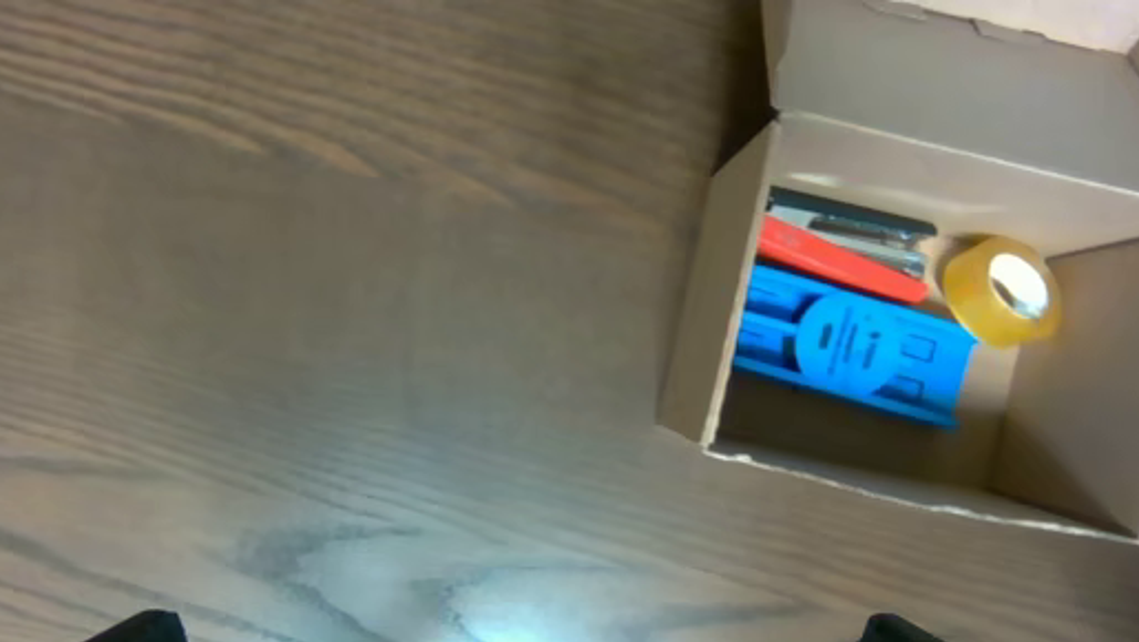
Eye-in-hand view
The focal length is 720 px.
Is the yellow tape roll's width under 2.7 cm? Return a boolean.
false

